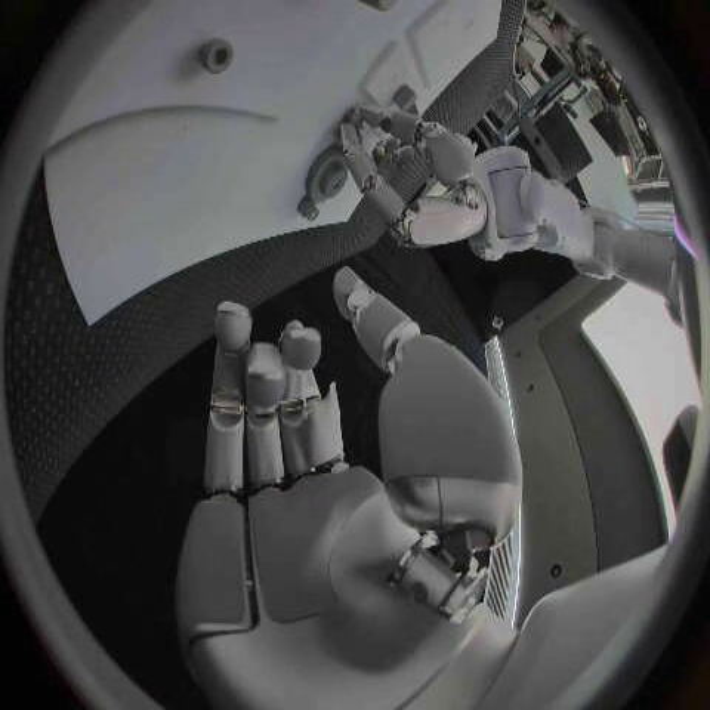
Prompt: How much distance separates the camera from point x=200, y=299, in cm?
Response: 17.9cm

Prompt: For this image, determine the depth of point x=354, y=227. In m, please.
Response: 0.419m

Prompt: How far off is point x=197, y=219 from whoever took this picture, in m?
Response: 0.110m

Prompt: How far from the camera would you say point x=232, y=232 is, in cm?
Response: 15.3cm

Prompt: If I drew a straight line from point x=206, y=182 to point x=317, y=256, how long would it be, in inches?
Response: 11.9in

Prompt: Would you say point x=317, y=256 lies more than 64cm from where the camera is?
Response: no

